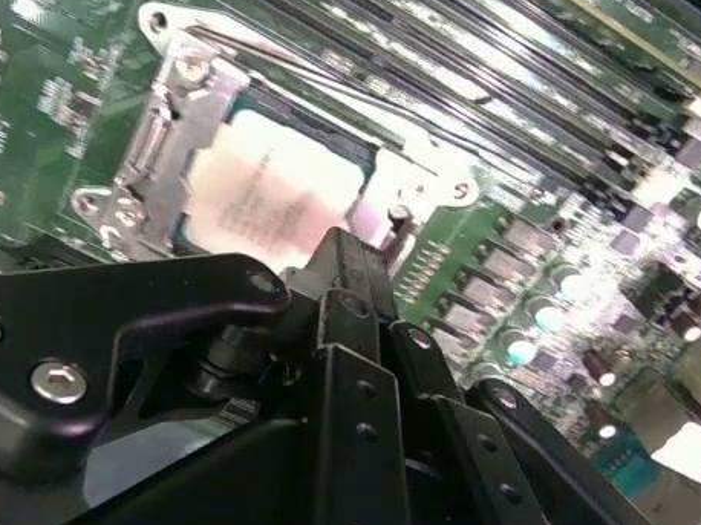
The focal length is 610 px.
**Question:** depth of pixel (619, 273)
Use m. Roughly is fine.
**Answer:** 0.20 metres

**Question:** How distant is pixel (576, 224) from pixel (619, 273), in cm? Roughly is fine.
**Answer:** 2 centimetres

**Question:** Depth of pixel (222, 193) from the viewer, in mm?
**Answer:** 170 millimetres

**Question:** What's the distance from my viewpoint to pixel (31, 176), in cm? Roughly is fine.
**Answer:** 17 centimetres

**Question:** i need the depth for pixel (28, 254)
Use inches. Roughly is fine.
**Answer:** 7 inches

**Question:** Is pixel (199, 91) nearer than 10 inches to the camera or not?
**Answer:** Yes

